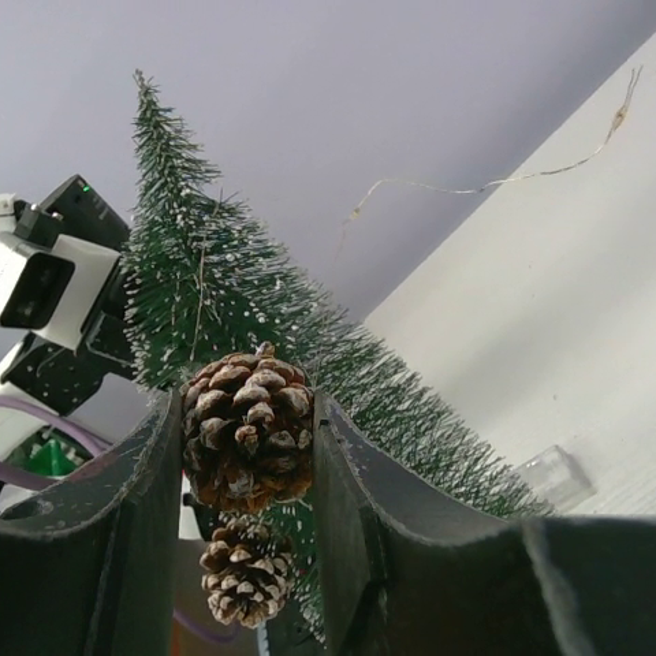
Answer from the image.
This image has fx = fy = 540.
- Does the pinecone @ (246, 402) fall short of being as close to the camera as the tree?
(1) no
(2) yes
- (1) no
- Moving the tree away from the photo's centre by pulling: which side is the puller on, left or right?
(1) right
(2) left
- (2) left
- If the tree and the pinecone were lined up directly in front of the lens without changing how far each is from it, which would stay fully visible, the pinecone or the tree?
(1) the tree
(2) the pinecone
- (2) the pinecone
- Which of the pinecone or the tree would a wiper moving upward from the image's bottom border reach sooner?
(1) the pinecone
(2) the tree
- (1) the pinecone
- Which half of the picture would contain the tree, left or right, after a flip that keeps the left and right edges where they are?
(1) left
(2) right
- (1) left
